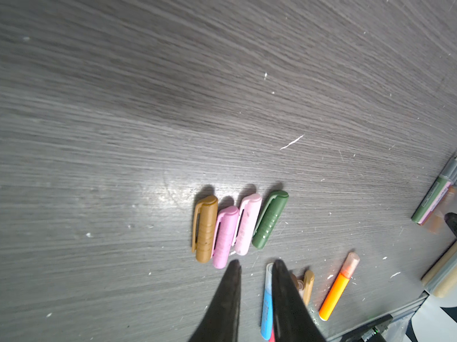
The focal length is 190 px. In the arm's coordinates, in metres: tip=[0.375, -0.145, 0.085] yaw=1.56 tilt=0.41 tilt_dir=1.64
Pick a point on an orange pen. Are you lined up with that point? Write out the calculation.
Orange pen: pixel (352, 261)
Where the gripper would land: (217, 194)
Error right in the picture ≈ 0.189 m
Error up in the picture ≈ -0.159 m
Picture right, in the arm's axes = (cos(yaw), sin(yaw)) = (cos(1.56), sin(1.56)) = (0.011, 1.000)
Picture up, in the arm's axes = (-sin(yaw), cos(yaw)) = (-1.000, 0.011)
Move = error right * picture right + error up * picture up = 0.189 * (0.011, 1.000) + (-0.159) * (-1.000, 0.011) = (0.161, 0.187) m
Target = tip + move = (0.375, -0.145) + (0.161, 0.187) = (0.536, 0.042) m
Length of the move = sqrt(0.161^2 + 0.187^2) = 0.247 m
Lined up (within 0.02 m)? 0.247 >= 0.02, so no
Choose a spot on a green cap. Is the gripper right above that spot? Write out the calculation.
Green cap: pixel (277, 200)
Where the gripper would land: (217, 194)
Error right in the picture ≈ 0.051 m
Error up in the picture ≈ -0.014 m
Picture right, in the arm's axes = (cos(yaw), sin(yaw)) = (cos(1.56), sin(1.56)) = (0.011, 1.000)
Picture up, in the arm's axes = (-sin(yaw), cos(yaw)) = (-1.000, 0.011)
Move = error right * picture right + error up * picture up = 0.051 * (0.011, 1.000) + (-0.014) * (-1.000, 0.011) = (0.015, 0.051) m
Target = tip + move = (0.375, -0.145) + (0.015, 0.051) = (0.390, -0.094) m
Length of the move = sqrt(0.015^2 + 0.051^2) = 0.053 m
Lined up (within 0.02 m)? 0.053 >= 0.02, so no
